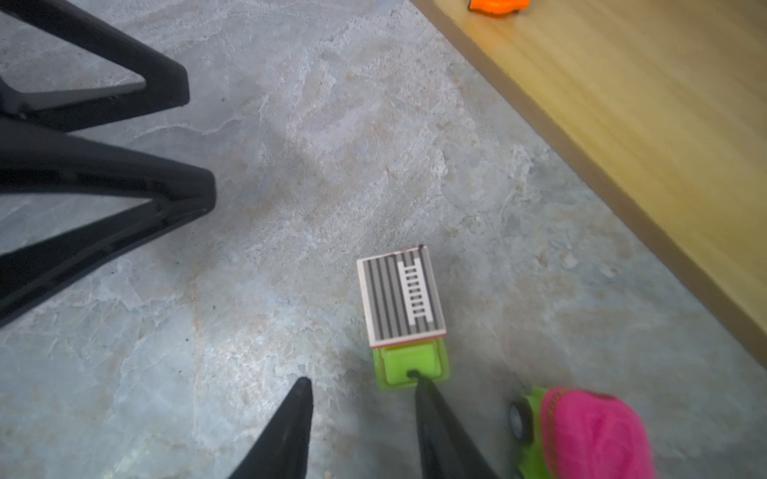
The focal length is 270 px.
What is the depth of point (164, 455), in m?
0.121
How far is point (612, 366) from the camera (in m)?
0.113
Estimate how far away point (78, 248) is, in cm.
7.4
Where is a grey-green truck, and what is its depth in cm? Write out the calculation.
Location: (400, 298)
Endpoints: (366, 326), (441, 309)
Apparent size = √((441 - 366)² + (326 - 309)²) = 77 px
True size ≈ 2.6 cm
Distance from the camera = focal length × true size / apparent size = 270 × 2.6 / 77 = 9.1 cm
